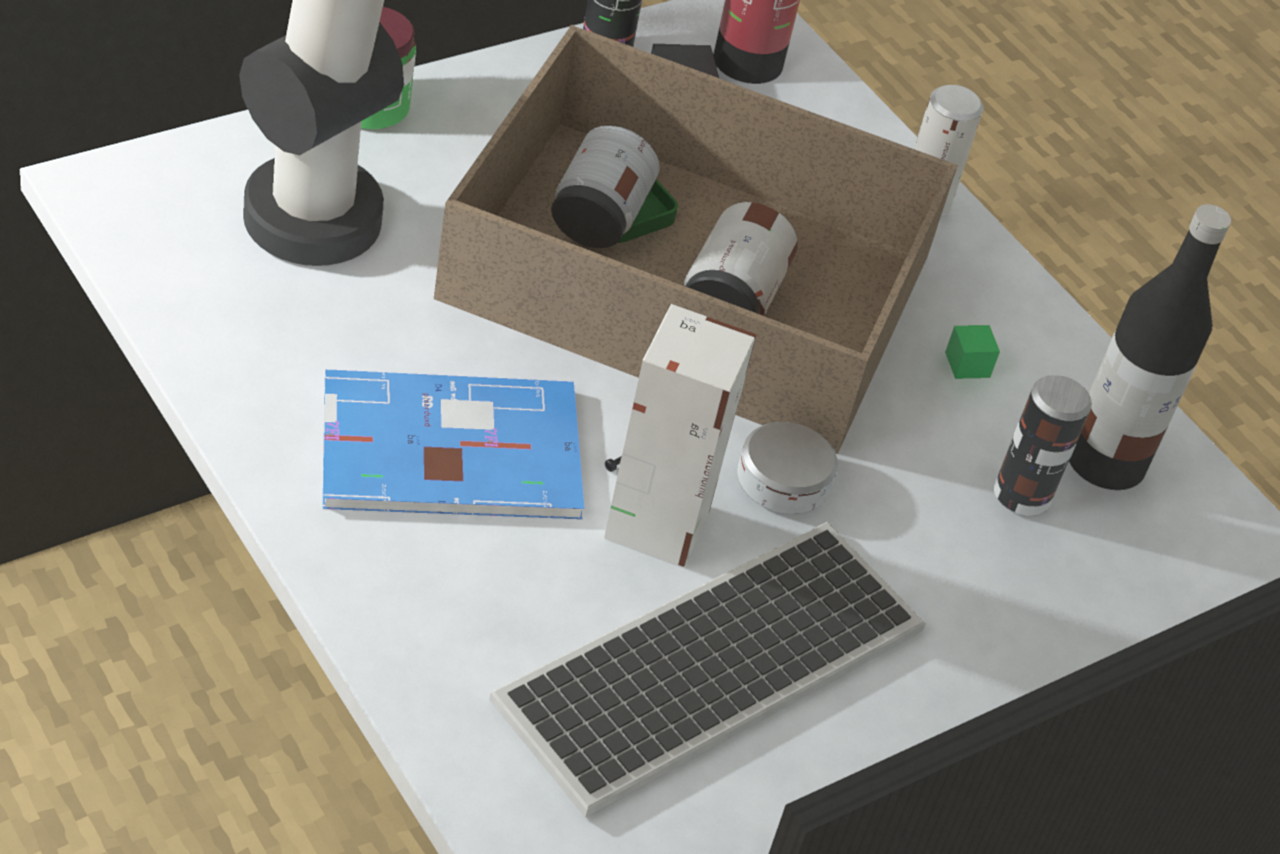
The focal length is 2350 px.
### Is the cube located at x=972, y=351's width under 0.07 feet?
no

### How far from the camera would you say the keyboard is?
6.3 feet

